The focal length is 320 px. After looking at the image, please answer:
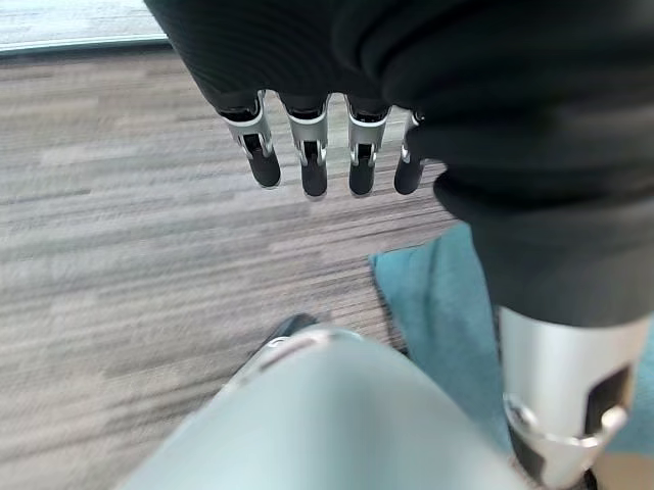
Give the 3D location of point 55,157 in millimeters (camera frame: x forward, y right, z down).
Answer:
(613, -533, -203)

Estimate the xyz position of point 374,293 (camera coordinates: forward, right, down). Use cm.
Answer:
(64.2, 8.1, 6.1)

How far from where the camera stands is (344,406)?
0.15 meters

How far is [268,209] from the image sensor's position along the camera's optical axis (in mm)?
660

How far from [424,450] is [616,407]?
0.263ft

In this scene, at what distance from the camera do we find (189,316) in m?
0.57

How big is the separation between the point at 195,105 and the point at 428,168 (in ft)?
1.79

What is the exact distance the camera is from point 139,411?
0.51 metres

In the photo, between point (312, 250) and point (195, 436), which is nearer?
point (195, 436)

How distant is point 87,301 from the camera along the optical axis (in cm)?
54.6

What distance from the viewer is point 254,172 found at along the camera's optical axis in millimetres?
165

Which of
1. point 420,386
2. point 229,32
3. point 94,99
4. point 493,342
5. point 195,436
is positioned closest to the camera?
point 229,32

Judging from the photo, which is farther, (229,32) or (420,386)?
(420,386)

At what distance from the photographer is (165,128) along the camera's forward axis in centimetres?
67.6

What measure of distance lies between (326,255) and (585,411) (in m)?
0.58

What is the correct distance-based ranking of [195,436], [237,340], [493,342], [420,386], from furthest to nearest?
[237,340]
[493,342]
[420,386]
[195,436]

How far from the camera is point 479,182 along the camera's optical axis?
61 mm

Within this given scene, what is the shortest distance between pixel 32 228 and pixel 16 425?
0.33 meters

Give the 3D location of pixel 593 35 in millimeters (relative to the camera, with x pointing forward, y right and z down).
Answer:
(39, 32, -28)

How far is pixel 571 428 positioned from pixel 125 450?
2.018 feet

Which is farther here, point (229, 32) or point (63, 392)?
point (63, 392)

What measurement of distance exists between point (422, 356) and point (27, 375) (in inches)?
25.74

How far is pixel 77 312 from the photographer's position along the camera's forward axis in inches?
21.15
